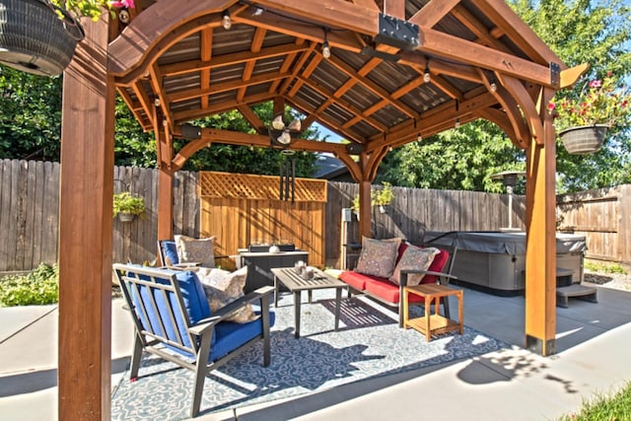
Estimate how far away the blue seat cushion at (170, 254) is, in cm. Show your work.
Edge pixels: (167, 240), (172, 265)
Real size ≈ 38.4 cm
Size in the image = √((172 − 167)² + (265 − 240)²) = 25 px
Focal length ≈ 310 px
Distance from the camera = focal length × real size ÷ size in the image = 310 × 38.4 ÷ 25 = 476.2 cm
